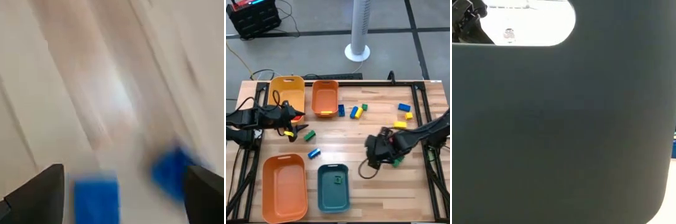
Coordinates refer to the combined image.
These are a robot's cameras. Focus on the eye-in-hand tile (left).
I need to know which is nearer the camera, the blue block at column 97, row 223 or the surface at column 177, row 133.
blue block at column 97, row 223
Give me the range from the camera to the surface at column 184, row 18. I need it in cm. Digits only.
24.8
So how far away from us is the surface at column 15, row 112 in this picture (cm)? Digits only.
21.4
I want to know how far the surface at column 53, row 128 is from the camera. I need it in cm. Digits only.
21.8
How far off is the surface at column 159, row 87 from whoever took this picture (cm)? Digits only.
23.6
what is distance of the surface at column 16, row 70 to the camera
I need it in cm. Digits only.
21.9
